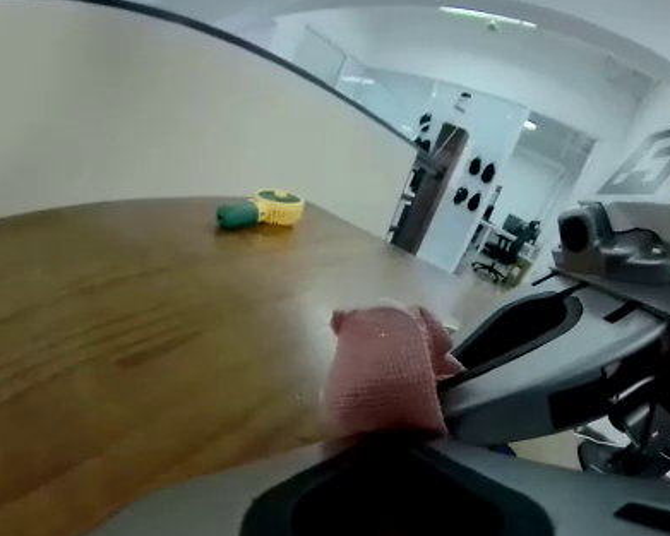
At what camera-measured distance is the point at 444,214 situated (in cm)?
329.8

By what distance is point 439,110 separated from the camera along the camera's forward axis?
3111 mm

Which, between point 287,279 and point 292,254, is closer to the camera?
point 287,279

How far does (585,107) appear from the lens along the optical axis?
1946mm

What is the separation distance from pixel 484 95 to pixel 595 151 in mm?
1544

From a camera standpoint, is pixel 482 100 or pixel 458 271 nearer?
pixel 482 100

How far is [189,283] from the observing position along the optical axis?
22.0cm

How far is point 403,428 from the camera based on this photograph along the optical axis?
0.088 meters

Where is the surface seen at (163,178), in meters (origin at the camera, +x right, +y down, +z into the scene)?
(-0.275, -0.146, 0.388)

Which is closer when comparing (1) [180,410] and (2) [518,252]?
(1) [180,410]

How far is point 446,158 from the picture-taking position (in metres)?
1.458

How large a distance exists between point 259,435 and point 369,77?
15.082 feet

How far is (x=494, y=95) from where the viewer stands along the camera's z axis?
2.598 meters

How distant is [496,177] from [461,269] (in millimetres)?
1467

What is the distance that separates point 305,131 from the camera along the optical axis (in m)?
0.562

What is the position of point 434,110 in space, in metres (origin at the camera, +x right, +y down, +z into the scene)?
(1.259, -2.198, 3.154)

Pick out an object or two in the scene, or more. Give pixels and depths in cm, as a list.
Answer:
- cloth (384, 369): 8.7 cm

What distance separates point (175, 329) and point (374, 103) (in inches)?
170.25
